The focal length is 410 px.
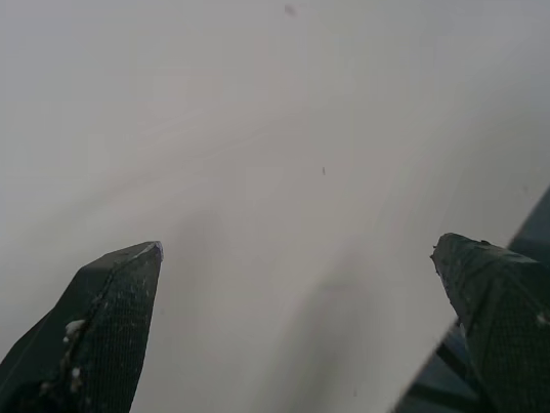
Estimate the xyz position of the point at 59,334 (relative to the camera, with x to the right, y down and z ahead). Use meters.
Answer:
(-0.034, 0.020, 0.061)

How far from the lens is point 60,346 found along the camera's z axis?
59mm

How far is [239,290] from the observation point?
5.61 inches

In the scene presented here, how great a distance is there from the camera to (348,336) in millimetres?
150

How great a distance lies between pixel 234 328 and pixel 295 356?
2.4cm

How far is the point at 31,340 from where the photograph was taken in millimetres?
61

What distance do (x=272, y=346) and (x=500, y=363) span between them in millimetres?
80

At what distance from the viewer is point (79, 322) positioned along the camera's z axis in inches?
2.49

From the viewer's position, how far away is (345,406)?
0.140 meters

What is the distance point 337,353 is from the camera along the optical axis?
5.77 inches

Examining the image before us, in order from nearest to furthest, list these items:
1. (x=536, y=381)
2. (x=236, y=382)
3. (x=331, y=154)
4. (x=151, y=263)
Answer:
(x=536, y=381)
(x=151, y=263)
(x=236, y=382)
(x=331, y=154)

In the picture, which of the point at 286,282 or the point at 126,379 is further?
the point at 286,282

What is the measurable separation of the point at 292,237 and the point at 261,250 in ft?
0.047

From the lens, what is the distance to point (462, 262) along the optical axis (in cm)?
8.9

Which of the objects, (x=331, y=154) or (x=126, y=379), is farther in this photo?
(x=331, y=154)

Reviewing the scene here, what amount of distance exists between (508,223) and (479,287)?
14.2 centimetres

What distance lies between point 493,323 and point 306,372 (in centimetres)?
7.8

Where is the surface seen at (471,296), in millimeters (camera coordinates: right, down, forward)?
(41, 19, 85)

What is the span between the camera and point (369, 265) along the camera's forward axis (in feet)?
0.540

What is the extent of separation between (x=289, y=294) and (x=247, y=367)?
0.100ft

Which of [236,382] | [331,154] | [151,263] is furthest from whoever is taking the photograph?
[331,154]

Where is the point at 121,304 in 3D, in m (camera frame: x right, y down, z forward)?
(-0.029, 0.018, 0.075)

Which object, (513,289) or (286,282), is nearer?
(513,289)
